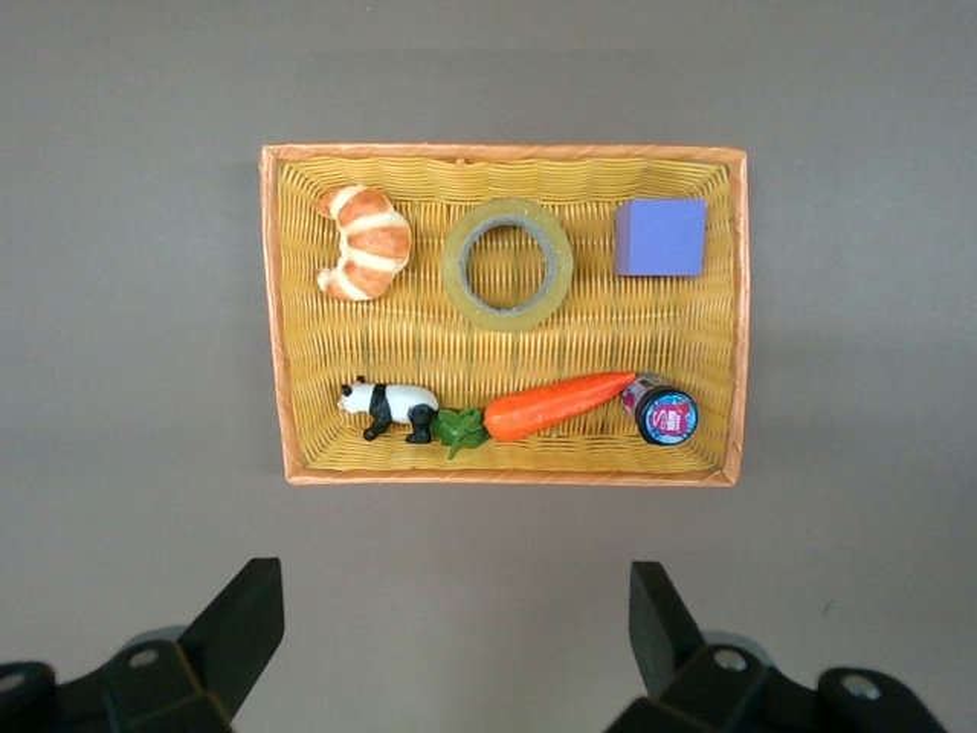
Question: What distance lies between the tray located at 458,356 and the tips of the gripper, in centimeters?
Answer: 39.9 cm.

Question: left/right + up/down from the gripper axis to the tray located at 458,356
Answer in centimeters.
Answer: Left by 2.3 cm, then up by 4.3 cm.

